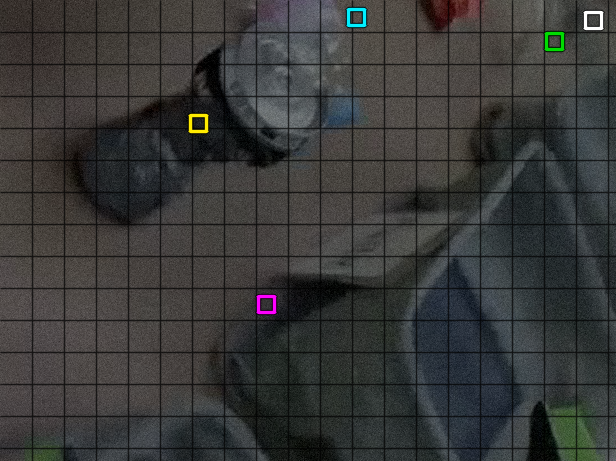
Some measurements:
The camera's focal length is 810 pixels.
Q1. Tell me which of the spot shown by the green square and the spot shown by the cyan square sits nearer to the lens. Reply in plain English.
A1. The spot shown by the green square and the spot shown by the cyan square differ in depth, and the closer of them is the spot shown by the cyan square.

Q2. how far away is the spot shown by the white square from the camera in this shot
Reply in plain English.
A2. The distance from the camera to the spot shown by the white square is 1720 mm.

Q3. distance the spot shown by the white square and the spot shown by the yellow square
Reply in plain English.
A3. The estimated distance from the spot shown by the yellow square to the spot shown by the white square is 1594 mm.

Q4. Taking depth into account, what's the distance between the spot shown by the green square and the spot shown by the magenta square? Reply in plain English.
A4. A string stretched from the spot shown by the green square to the spot shown by the magenta square would measure 683 mm.

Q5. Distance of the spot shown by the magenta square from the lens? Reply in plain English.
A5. From the look of it, the spot shown by the magenta square is 467 mm from the camera.

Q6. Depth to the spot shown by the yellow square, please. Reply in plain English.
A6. The camera sees the spot shown by the yellow square at a depth of 351 mm.

